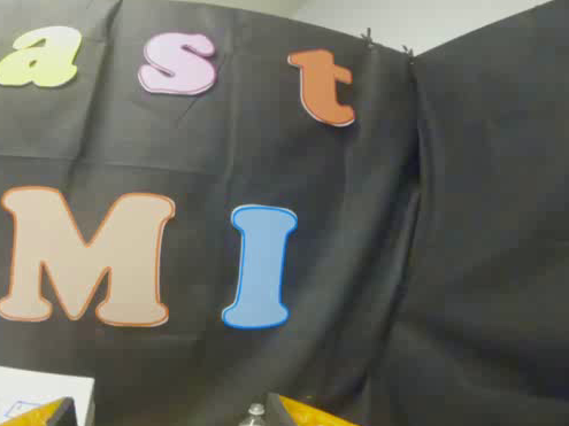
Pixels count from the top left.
point 106,138/point 353,253 farther from lens: point 353,253
farther of point 439,188 and point 102,253: point 439,188
true distance point 4,277 to point 255,134: 72.1 cm
point 292,91 depth estimate: 102.5 cm
closest between point 4,277 and point 255,134: point 4,277
point 106,138 ↔ point 292,91 distance: 54.4 cm
